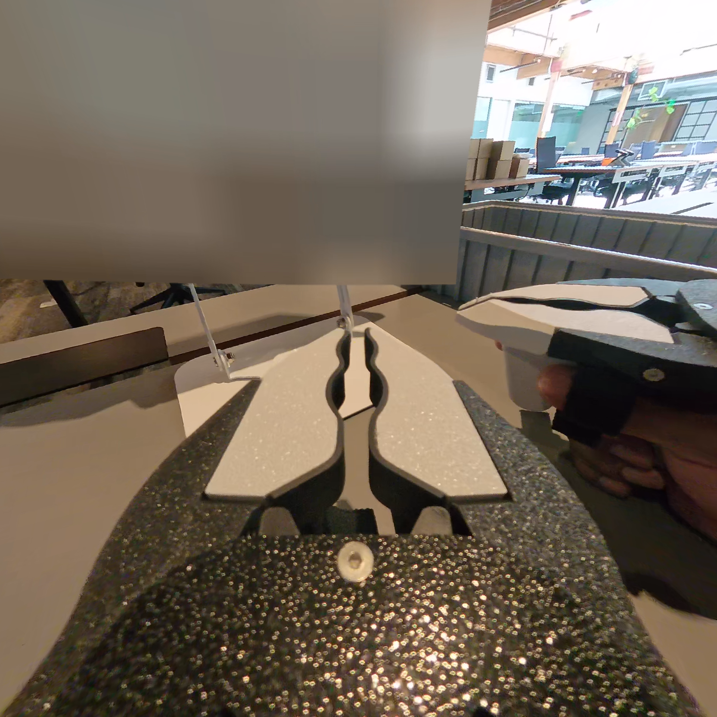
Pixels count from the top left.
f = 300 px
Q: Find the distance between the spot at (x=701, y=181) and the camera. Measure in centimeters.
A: 430
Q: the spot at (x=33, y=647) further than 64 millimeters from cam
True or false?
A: True
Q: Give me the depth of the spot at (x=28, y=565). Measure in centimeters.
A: 16
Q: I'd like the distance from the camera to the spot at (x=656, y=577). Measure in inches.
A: 6
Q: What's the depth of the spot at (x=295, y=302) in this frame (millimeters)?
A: 456
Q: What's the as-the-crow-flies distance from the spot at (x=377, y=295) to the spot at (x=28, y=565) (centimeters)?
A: 43
